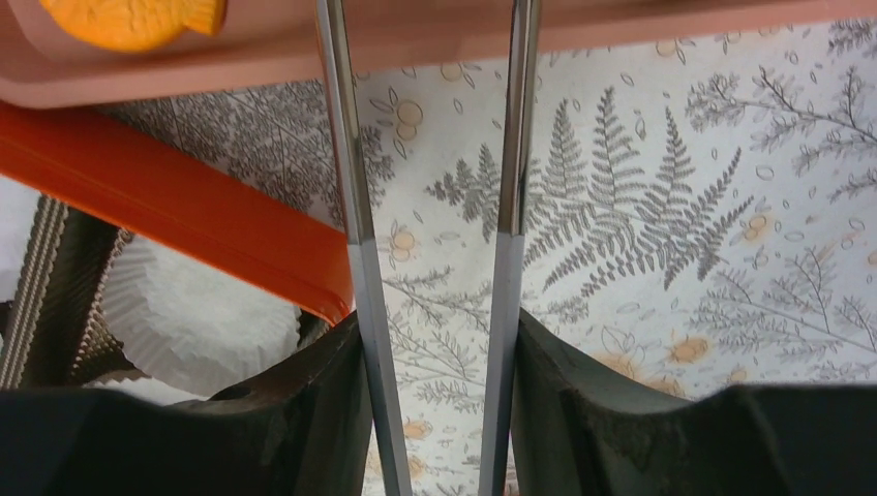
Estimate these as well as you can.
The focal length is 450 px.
(1) If you slide a card upward over the picture from the bottom, which of the orange fish-shaped cookie located at (117,25) or the white paper liner located at (205,330) disappears later?
A. the orange fish-shaped cookie
B. the white paper liner
Solution: A
(2) Measuring sideways from the orange fish-shaped cookie located at (117,25), which edge of the frame, right or left, could a ruler reach in the shortest distance?
A. right
B. left
Solution: B
(3) If the gripper and the orange fish-shaped cookie located at (117,25) were listed in the camera's left-to-right order, would the orange fish-shaped cookie located at (117,25) come first?
A. no
B. yes
Solution: B
